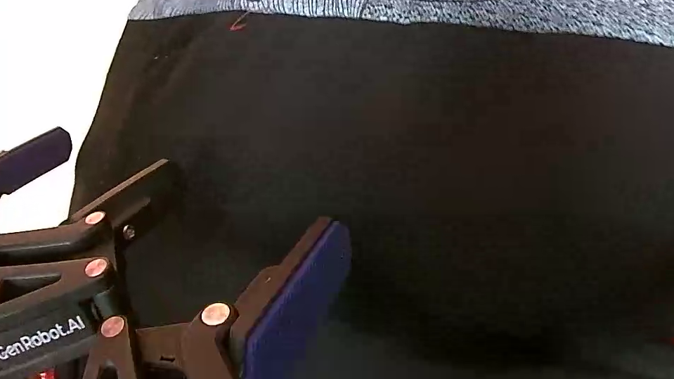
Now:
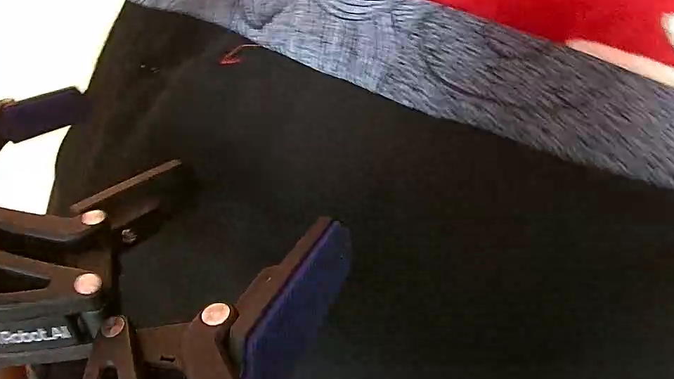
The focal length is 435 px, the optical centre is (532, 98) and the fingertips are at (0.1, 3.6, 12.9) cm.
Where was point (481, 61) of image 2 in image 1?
out of view
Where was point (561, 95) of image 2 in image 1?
out of view
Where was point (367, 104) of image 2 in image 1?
[350, 29]
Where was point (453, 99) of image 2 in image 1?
[419, 6]
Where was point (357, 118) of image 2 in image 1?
[341, 44]
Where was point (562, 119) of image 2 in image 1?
[501, 3]
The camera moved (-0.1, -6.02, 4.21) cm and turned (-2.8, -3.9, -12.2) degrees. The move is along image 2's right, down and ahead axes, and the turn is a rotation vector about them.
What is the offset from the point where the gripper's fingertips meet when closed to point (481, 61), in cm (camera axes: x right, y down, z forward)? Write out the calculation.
In image 1: out of view, so can't triangulate
Estimated depth ≈ 15.6 cm
Right of the camera = (x − centre x) × depth ÷ focal length = (481 − 532) × 15.6 ÷ 435 = -1.8 cm
Down from the camera = (y − centre y) × depth ÷ focal length = (61 − 98) × 15.6 ÷ 435 = -1.3 cm
Offset = (right, down, depth) − fingertips = (-1.8, -1.3, 15.6) − (0.1, 3.6, 12.9) = (-1.9, -4.9, 2.7) cm
Between the fingers? no
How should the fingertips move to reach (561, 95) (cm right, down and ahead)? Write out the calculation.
In image 1: out of view, so can't triangulate
Estimated depth ≈ 15.2 cm
Right of the camera = (x − centre x) × depth ÷ focal length = (561 − 532) × 15.2 ÷ 435 = 1.0 cm
Down from the camera = (y − centre y) × depth ÷ focal length = (95 − 98) × 15.2 ÷ 435 = -0.1 cm
Offset = (right, down, depth) − fingertips = (1.0, -0.1, 15.2) − (0.1, 3.6, 12.9) = (0.9, -3.7, 2.3) cm
Between the fingers? no
